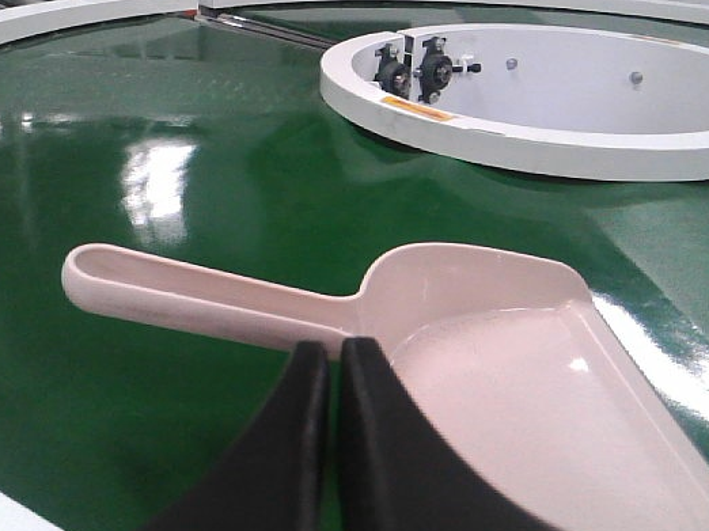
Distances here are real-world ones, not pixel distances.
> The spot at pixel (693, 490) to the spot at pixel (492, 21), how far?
1.286m
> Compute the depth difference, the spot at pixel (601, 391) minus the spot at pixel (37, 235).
-0.120m
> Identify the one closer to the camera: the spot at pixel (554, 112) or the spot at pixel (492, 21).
the spot at pixel (554, 112)
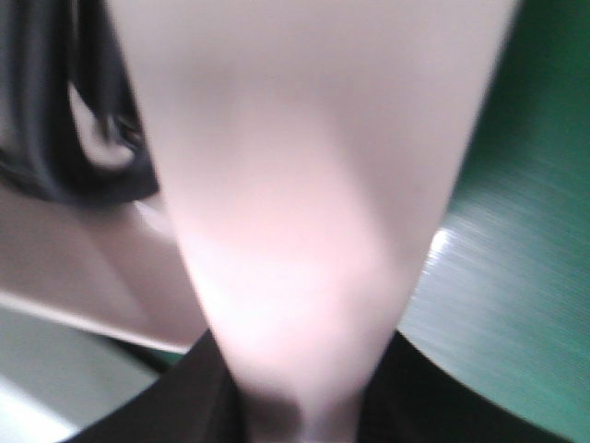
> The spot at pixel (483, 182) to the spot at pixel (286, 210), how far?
0.076m
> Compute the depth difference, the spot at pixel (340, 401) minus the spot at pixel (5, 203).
-0.076m
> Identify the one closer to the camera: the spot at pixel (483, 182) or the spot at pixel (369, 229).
the spot at pixel (369, 229)
